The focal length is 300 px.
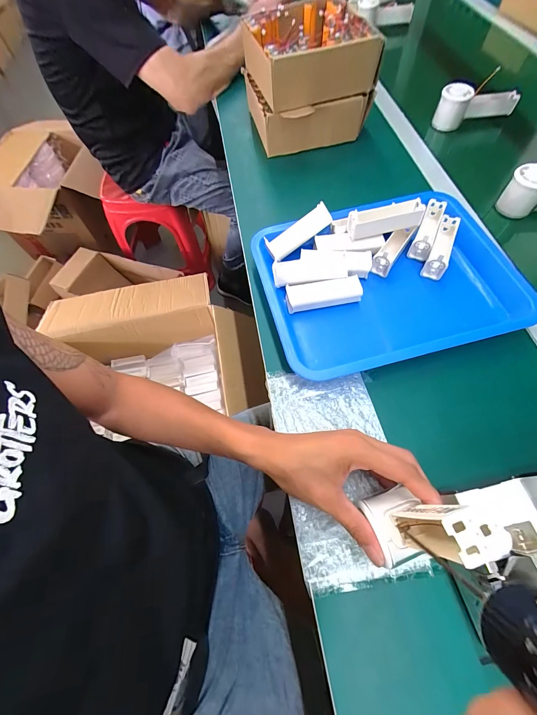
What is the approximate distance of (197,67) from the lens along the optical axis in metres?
0.71

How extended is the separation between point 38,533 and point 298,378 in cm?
27.7

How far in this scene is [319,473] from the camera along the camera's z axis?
26.8cm

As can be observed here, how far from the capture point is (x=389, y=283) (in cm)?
47.2

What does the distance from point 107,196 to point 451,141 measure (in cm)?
107.6

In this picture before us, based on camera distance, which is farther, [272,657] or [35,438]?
[272,657]

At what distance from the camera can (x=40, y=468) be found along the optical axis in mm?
212

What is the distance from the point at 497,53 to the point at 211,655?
68.38 inches

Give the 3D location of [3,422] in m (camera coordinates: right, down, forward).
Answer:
(-0.174, 0.042, 0.196)

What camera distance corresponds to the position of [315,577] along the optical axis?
28.8 cm

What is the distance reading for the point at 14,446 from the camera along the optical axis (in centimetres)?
19.9

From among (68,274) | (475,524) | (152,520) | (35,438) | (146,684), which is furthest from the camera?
(68,274)

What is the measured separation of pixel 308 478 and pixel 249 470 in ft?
0.95

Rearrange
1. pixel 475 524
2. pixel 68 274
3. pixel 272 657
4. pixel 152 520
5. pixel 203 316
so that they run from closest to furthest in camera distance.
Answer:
1. pixel 475 524
2. pixel 152 520
3. pixel 272 657
4. pixel 203 316
5. pixel 68 274

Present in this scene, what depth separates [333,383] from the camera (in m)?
0.37

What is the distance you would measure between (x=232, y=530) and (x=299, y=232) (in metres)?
0.46

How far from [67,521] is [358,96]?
2.518 ft

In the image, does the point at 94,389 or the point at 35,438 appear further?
the point at 94,389

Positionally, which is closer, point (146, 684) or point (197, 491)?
point (146, 684)

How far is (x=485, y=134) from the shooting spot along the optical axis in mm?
689

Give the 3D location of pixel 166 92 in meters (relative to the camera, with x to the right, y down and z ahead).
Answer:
(-0.246, -0.636, 0.717)

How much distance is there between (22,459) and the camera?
20.3 cm

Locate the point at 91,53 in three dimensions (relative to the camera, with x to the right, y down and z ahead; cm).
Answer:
(-43.1, -73.9, 72.6)
